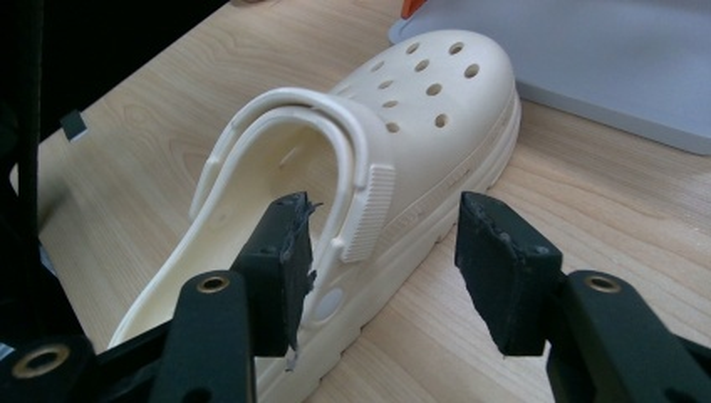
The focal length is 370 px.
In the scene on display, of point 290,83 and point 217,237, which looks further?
point 290,83

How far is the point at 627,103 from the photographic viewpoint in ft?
0.688

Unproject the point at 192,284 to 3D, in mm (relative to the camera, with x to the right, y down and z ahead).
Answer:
(-30, 16, 68)

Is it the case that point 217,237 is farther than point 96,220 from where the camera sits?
No

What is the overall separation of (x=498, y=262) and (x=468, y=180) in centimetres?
11.5

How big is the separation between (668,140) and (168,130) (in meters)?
0.363

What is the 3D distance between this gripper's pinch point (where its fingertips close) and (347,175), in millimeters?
26

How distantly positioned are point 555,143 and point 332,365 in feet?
0.591

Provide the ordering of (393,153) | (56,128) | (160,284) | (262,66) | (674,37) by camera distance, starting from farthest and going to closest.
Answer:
1. (56,128)
2. (262,66)
3. (674,37)
4. (160,284)
5. (393,153)

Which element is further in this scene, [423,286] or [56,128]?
[56,128]

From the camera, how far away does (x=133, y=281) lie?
0.244 metres

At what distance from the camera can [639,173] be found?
196 millimetres

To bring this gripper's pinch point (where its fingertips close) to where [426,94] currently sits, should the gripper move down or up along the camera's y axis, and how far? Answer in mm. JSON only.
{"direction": "up", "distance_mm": 58}

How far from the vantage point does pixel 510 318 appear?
0.244 feet

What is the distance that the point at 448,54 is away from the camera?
0.188 meters

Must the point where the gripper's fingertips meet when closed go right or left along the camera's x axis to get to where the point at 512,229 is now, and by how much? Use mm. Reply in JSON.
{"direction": "right", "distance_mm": 26}

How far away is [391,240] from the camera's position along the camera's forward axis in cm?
16.3

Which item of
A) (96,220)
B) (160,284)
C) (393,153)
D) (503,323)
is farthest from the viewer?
(96,220)

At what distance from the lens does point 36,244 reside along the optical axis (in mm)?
282

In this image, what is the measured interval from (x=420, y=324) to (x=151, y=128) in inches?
11.68

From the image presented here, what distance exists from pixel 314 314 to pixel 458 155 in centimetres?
9.7

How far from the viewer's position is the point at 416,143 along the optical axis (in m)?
0.157

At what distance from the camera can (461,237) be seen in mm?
98

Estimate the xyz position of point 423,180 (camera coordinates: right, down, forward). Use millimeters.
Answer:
(30, -9, 161)

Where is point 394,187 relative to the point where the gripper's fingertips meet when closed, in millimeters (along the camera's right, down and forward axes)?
(8, -12, 39)

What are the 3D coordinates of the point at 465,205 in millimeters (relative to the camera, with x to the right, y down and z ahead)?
(29, 1, 96)

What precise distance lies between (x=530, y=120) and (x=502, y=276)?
18.9 centimetres
